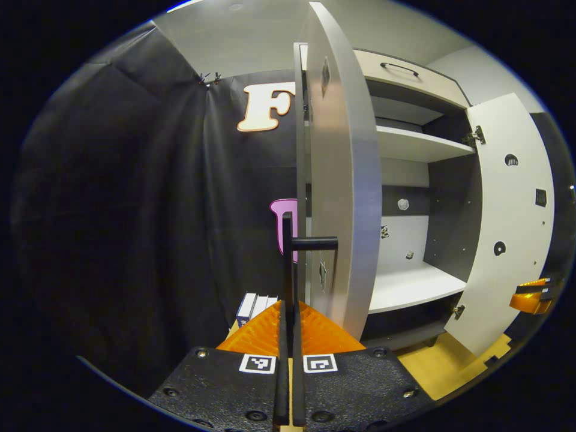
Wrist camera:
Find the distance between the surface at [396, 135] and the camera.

The image puts the surface at [396, 135] at a depth of 13.0 inches.

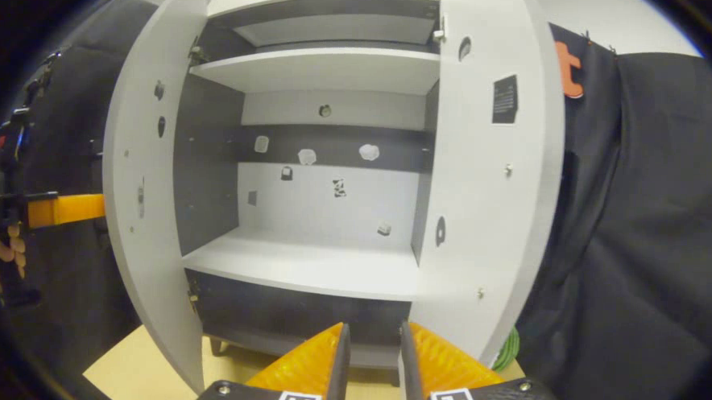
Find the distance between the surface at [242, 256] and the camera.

The image puts the surface at [242, 256] at a depth of 18.8 inches.

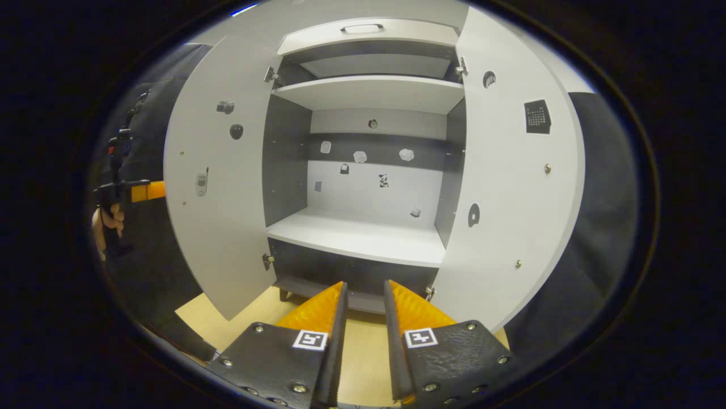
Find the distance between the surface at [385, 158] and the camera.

The image puts the surface at [385, 158] at a depth of 21.8 inches.

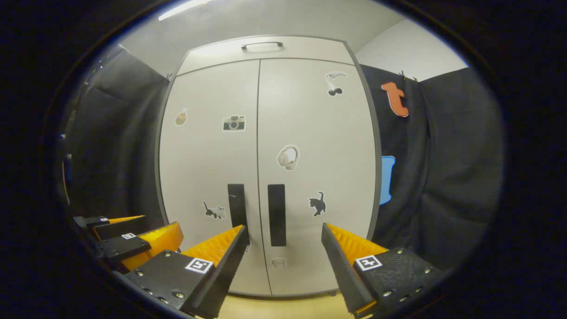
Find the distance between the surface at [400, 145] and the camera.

The image puts the surface at [400, 145] at a depth of 21.7 inches.

